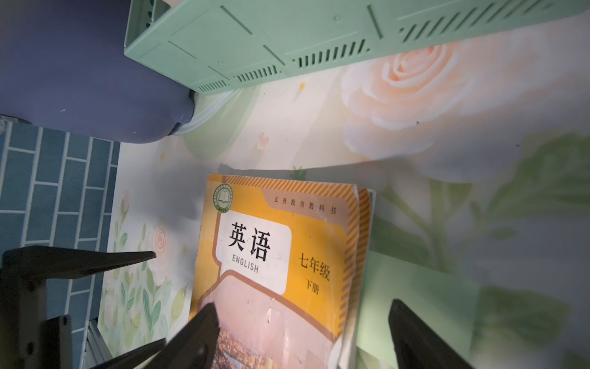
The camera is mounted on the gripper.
wrist-cam vertical offset from the gripper's centerline to the mint green file organiser @ <222, 45>: 11.0 cm up
the mint green file organiser @ <222, 45> horizontal side vs hand: left
fingertip plane to the mint green file organiser @ <222, 45>: 13.1 cm
